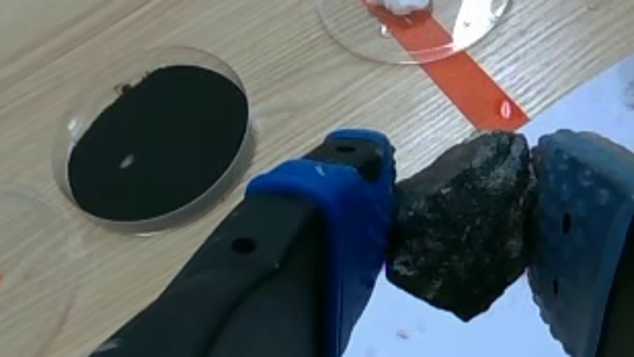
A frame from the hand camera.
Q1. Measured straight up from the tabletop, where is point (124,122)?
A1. Its height is 0.0in.

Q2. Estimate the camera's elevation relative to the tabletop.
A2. It's 11.0in up.

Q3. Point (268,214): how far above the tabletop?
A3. Its height is 7.2in.

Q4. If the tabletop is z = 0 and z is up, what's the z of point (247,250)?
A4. Its height is 7.3in.

